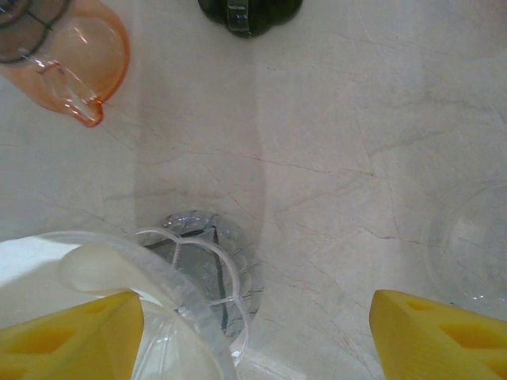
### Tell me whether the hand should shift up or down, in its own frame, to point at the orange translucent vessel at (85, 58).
Up

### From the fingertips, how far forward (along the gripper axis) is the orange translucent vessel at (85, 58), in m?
~0.233 m

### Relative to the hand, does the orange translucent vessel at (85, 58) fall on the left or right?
Left

